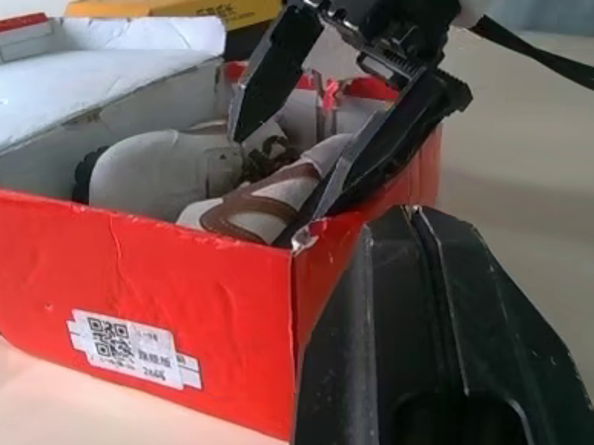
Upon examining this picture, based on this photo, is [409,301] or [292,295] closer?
[409,301]

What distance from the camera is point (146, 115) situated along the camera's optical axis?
1.039ft

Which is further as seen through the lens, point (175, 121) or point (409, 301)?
point (175, 121)

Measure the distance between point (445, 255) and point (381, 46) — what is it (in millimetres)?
178

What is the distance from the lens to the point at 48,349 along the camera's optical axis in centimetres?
24.1

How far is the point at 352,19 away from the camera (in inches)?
9.02

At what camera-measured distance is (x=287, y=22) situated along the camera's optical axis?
26.3 centimetres

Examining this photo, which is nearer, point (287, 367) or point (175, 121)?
point (287, 367)

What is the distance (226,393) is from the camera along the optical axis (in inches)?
8.33

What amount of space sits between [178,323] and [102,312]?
31mm

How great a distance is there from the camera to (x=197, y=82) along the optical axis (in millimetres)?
345

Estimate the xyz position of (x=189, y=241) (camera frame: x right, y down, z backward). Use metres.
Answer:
(-0.032, 0.006, -0.185)

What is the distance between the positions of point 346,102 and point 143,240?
166 mm

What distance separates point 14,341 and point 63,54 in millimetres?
222

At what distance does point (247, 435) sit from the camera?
0.21 meters

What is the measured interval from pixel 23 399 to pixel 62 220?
75 millimetres

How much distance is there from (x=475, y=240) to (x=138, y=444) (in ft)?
0.56

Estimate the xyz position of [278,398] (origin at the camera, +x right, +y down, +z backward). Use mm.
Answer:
(-5, 58, -201)

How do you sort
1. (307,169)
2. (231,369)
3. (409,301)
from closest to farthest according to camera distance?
(409,301) < (231,369) < (307,169)

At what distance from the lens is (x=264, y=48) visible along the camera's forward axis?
0.867ft

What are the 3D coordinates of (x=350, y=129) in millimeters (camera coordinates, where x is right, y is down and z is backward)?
(30, -51, -329)

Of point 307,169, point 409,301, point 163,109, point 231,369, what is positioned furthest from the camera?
point 163,109

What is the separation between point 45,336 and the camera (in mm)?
238
